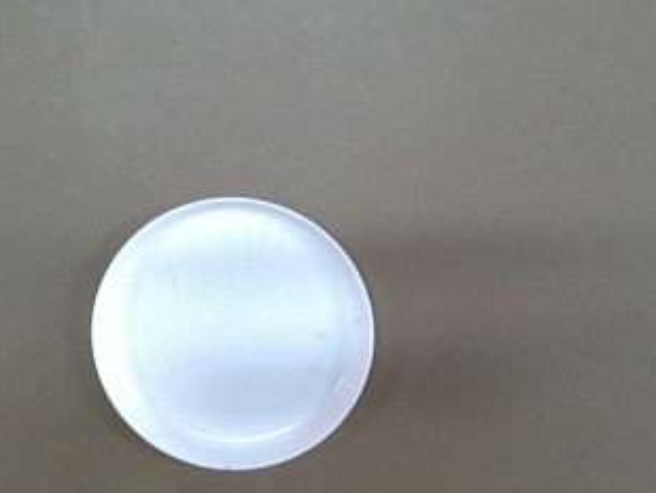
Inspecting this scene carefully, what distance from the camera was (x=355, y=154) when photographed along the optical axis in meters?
0.537

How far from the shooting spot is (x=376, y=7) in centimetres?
52.4

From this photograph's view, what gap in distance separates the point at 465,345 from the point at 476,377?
24 millimetres

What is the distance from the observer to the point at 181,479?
566 mm

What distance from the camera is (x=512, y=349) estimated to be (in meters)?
0.563

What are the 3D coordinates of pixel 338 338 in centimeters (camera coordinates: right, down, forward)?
(0.7, 6.2, 55.2)

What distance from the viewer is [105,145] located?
52.9 cm

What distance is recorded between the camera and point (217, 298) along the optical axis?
0.545m

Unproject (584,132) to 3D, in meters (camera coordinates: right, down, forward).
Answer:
(0.166, -0.073, 0.543)

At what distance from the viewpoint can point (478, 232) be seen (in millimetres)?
549

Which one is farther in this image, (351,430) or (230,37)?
(351,430)

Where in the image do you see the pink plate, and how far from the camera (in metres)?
[230,334], 0.548 metres

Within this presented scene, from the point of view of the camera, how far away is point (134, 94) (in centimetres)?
52.5

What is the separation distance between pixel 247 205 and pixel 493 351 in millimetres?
195

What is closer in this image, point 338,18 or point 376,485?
point 338,18

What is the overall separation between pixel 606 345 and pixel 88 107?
38.0 centimetres

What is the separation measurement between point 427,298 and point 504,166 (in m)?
0.100
